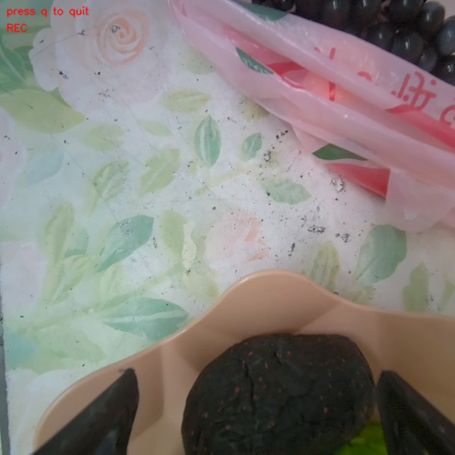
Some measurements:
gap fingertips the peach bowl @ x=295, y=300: 3.9 centimeters.
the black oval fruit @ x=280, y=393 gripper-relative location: Right 1.0 centimeters, then down 0.8 centimeters, then forward 0.3 centimeters.
